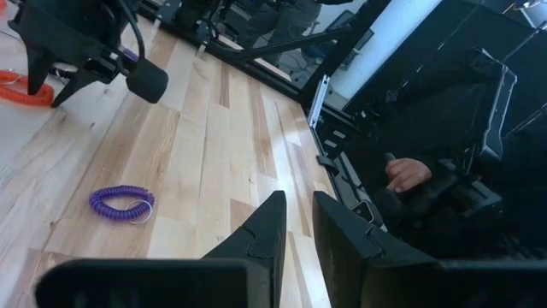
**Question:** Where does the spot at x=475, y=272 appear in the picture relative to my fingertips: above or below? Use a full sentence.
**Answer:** The spot at x=475, y=272 appears below the fingertips in the picture.

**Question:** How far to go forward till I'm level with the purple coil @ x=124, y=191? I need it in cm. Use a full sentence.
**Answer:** The along-axis distance from the fingertips to the purple coil @ x=124, y=191 works out to 16.1 centimeters.

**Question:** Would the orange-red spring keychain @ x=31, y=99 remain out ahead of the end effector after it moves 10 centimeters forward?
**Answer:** Yes.

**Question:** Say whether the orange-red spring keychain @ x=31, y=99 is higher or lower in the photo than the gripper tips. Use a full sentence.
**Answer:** The orange-red spring keychain @ x=31, y=99 is higher in the photo.

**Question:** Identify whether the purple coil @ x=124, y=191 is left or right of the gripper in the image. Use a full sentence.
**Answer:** Measured against the claw, the purple coil @ x=124, y=191 lies left.

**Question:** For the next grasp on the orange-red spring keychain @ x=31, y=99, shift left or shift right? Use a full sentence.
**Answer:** Aligning the TCP with the orange-red spring keychain @ x=31, y=99 requires a shift to the left.

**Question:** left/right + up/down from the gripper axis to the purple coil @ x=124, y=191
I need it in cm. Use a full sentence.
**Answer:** To center the purple coil @ x=124, y=191 on the tool axis, the gripper moves 16.9 centimeters to the left and 7.7 centimeters down.

